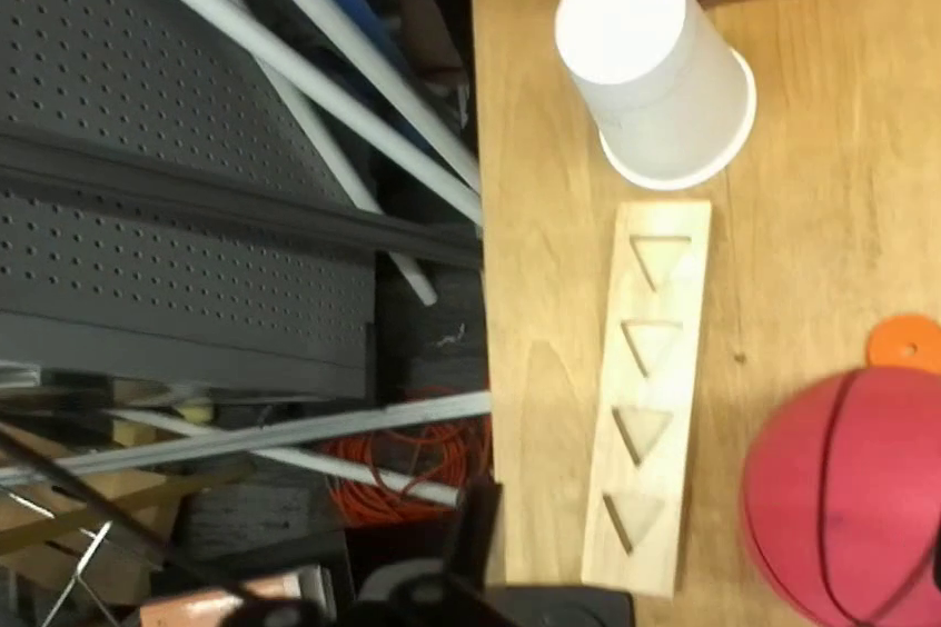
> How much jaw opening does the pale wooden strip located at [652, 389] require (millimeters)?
That'd be about 53 millimeters.
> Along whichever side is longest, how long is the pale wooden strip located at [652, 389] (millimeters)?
Maybe 210 millimeters.
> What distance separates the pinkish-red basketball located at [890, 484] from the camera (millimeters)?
Roughly 365 millimeters.
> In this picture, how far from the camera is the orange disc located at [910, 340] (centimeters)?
It's 39.7 centimeters away.
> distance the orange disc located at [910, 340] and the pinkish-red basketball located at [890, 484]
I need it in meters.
About 0.077 meters.
